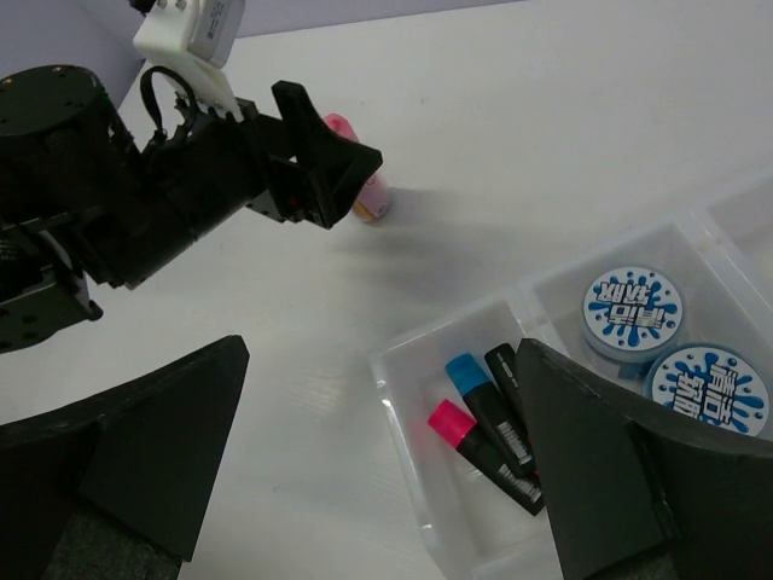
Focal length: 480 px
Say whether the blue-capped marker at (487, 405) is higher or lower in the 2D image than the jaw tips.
lower

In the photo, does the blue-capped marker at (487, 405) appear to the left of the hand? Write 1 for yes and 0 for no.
0

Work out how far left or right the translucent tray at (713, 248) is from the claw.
right 20.4 cm

